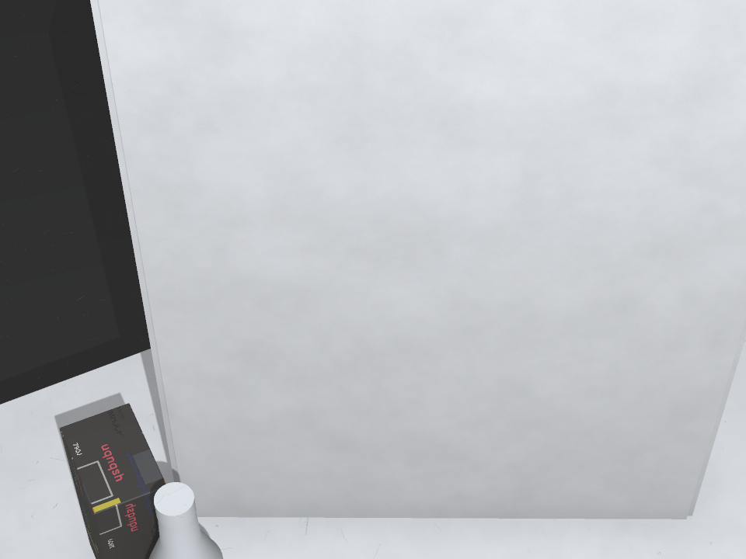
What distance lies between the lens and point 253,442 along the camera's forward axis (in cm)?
125.9

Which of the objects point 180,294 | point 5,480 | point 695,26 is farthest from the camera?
point 5,480

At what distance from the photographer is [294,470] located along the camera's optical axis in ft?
4.23

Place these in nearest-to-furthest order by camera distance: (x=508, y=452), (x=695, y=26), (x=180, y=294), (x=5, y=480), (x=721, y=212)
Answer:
(x=695, y=26)
(x=721, y=212)
(x=180, y=294)
(x=508, y=452)
(x=5, y=480)

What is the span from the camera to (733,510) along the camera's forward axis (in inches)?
53.28

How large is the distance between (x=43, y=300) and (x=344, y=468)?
1268mm

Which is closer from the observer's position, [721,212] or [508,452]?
[721,212]

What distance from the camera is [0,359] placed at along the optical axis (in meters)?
2.35

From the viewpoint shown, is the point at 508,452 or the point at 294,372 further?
the point at 508,452

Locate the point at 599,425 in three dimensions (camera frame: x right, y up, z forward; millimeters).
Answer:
(193, -124, 1240)

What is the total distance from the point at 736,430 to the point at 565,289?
393 mm

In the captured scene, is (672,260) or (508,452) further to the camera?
(508,452)

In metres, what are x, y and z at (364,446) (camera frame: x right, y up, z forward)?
(-0.007, -0.144, 1.263)

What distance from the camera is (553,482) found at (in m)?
1.30

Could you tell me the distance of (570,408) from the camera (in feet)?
4.01

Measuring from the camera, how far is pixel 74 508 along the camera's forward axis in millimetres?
1353

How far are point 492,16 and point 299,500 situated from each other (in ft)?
1.86

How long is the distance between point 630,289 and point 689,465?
247mm

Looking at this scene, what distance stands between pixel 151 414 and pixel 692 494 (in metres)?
0.52

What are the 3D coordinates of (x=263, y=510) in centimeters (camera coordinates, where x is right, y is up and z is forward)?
(-10.1, -21.2, 133.9)

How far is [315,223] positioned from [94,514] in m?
0.30

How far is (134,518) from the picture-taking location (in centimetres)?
116.5

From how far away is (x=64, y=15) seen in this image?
294.7 centimetres
